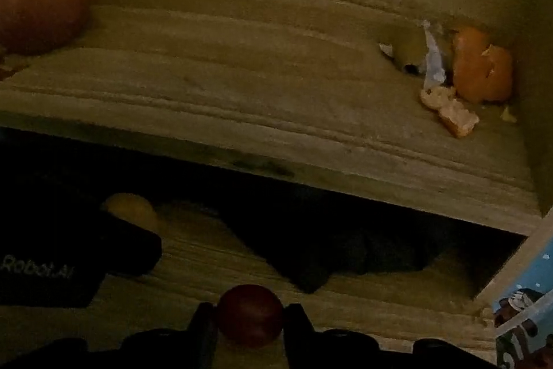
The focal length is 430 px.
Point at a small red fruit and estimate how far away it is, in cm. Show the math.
Location: (250, 313)
Edges: (248, 284), (248, 346)
Apparent span = 346 − 284 = 62 px
Actual span ≈ 2.2 cm
Depth = focal length × actual span / apparent span = 430 × 2.2 / 62 = 15.3 cm
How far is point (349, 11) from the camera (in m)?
0.204
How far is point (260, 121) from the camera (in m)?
0.168
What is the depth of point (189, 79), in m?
0.183
